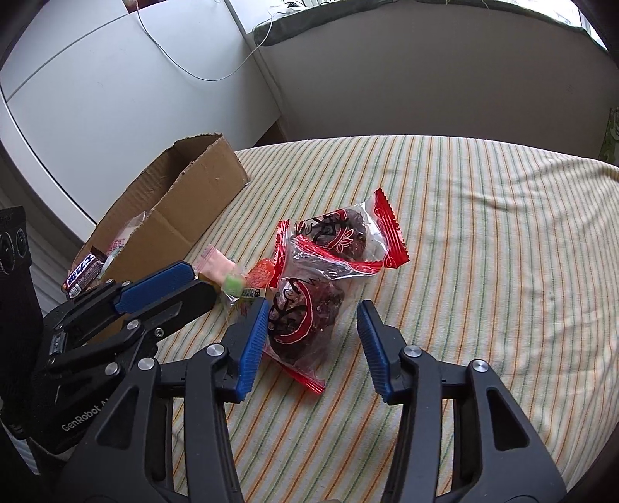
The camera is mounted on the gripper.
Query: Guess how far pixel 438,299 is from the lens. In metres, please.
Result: Roughly 0.121 m.
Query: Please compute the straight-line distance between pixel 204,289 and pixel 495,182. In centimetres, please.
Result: Roughly 22.2 cm.
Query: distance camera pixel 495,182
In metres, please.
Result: Roughly 0.148 m.
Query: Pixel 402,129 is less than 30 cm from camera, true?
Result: No.
